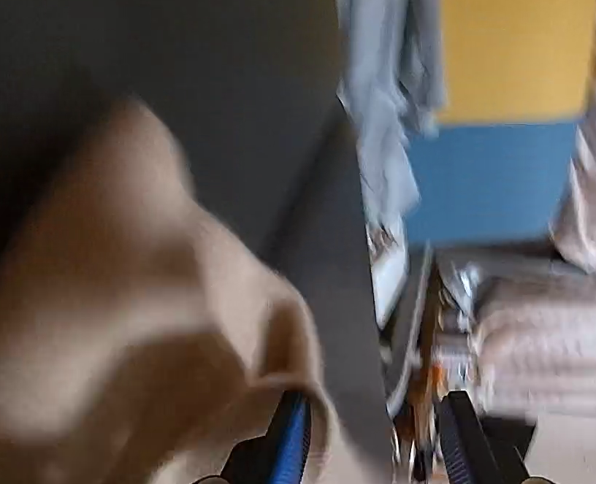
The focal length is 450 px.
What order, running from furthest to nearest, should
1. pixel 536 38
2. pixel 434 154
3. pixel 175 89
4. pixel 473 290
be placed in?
pixel 473 290
pixel 434 154
pixel 536 38
pixel 175 89

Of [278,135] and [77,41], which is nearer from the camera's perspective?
[77,41]

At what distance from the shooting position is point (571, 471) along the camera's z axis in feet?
8.157

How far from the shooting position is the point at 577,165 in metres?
1.012

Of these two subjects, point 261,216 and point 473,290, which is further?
point 473,290

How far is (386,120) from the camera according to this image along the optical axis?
0.712m

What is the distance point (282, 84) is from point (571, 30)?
30.58 inches

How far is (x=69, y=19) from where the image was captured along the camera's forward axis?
0.284 feet

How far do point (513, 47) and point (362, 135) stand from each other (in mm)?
379

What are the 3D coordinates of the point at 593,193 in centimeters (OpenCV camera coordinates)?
(79.4, -15.2, 102.9)

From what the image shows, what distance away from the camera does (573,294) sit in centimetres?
125.4

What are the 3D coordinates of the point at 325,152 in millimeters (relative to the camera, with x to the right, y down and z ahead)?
(16, -55, 272)

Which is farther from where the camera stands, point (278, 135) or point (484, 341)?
point (484, 341)

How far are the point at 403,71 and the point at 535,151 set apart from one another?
1.354 ft

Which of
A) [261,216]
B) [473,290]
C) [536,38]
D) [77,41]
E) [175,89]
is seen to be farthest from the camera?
[473,290]

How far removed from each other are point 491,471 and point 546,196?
3.617 feet

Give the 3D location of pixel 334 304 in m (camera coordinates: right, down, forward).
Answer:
(0.026, 0.043, 0.312)

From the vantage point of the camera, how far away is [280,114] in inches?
8.09

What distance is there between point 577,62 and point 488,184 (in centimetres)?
35.4

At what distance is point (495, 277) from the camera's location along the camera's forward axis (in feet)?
4.608

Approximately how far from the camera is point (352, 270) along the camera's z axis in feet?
1.166

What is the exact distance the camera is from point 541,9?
0.649 meters

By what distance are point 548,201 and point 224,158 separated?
107.3 cm
